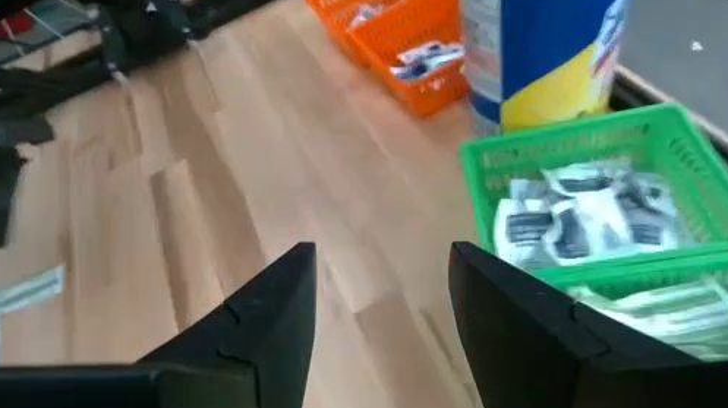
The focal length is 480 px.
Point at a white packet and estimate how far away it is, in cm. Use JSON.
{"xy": [522, 217], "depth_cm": 31.3}
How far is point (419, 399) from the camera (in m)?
0.302
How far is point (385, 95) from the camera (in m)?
0.486
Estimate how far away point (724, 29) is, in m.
1.622
